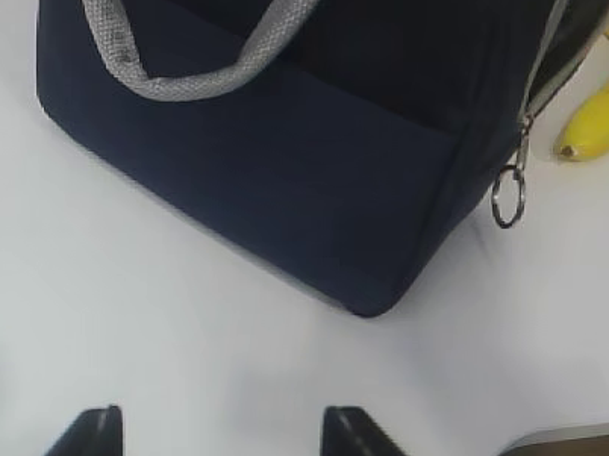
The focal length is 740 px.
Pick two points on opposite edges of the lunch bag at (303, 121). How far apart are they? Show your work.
Actual span ~ 22.6 cm
Endpoints: (53, 121), (532, 121)
Apparent span = 532 - 53 = 479 px
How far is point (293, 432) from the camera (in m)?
0.305
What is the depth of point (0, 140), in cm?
38.6
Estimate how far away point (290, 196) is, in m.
0.313
